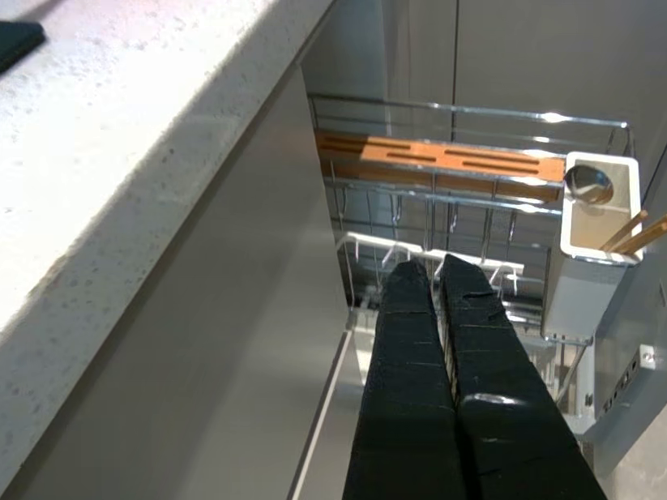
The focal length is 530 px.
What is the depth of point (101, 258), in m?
0.188
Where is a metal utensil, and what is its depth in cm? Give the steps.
Pixel: (589, 185)
Edges: (564, 177), (613, 193)
Size in the image = sqrt((613 - 564)^2 + (193 - 177)^2) = 52 px
True size ≈ 5.3 cm
Distance = focal length * true size / size in the image = 530 * 5.3 / 52 = 54.0 cm
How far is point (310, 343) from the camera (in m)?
0.497
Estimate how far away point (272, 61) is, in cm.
29.0
